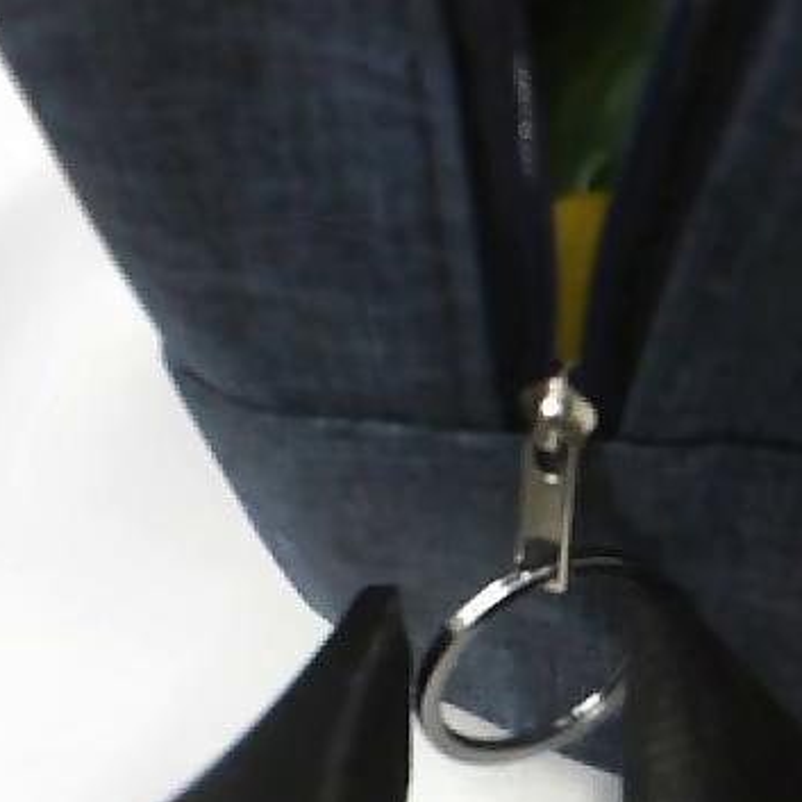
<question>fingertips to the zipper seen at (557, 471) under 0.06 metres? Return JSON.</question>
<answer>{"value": true}</answer>
